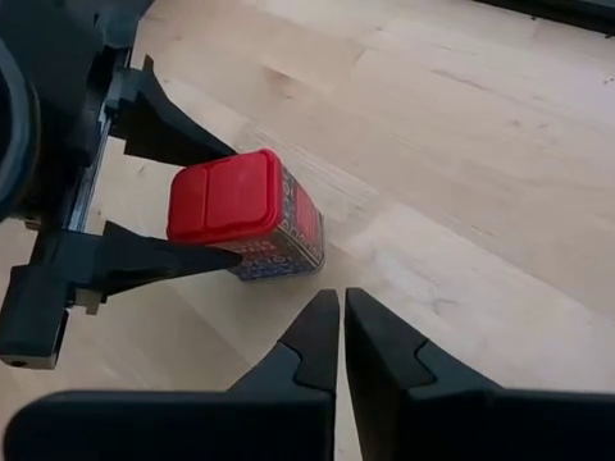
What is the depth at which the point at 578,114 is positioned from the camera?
0.248 m

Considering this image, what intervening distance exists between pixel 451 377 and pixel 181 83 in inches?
15.05

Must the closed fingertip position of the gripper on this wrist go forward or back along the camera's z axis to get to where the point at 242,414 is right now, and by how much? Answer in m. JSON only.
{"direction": "back", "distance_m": 0.075}

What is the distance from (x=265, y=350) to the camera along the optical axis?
0.262 metres

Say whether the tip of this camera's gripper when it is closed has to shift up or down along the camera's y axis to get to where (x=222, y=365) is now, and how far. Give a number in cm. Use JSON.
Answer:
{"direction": "down", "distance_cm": 7.0}

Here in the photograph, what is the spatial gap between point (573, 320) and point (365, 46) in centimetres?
23.6

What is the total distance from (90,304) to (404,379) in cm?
16.5

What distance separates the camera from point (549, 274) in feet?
0.734

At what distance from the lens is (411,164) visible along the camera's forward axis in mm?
273

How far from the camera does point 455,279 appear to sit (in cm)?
23.9

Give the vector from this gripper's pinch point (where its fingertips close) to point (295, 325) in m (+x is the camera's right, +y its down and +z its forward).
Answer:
(-0.010, 0.000, -0.029)

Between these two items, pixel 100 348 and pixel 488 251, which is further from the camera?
pixel 100 348

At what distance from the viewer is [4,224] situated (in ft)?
1.303

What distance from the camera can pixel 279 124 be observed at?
32.3 centimetres

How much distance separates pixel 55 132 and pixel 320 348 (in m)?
0.157

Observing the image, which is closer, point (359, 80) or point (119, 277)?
point (119, 277)

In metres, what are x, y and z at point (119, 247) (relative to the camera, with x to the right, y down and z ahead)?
(-0.082, 0.008, 0.178)

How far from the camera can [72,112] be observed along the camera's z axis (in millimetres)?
167

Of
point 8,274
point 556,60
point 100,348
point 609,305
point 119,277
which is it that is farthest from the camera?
point 8,274

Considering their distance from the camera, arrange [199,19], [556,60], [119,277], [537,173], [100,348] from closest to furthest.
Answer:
1. [119,277]
2. [537,173]
3. [556,60]
4. [100,348]
5. [199,19]

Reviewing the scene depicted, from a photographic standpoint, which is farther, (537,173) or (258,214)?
(537,173)

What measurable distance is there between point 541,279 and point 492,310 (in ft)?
0.099

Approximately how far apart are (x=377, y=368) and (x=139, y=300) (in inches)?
10.88

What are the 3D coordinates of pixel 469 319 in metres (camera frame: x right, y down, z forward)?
(0.089, 0.049, 0.229)

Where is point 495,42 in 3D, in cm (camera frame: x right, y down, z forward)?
(12.8, -12.8, 28.4)

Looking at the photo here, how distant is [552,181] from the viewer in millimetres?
240

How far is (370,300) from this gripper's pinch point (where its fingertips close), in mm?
15
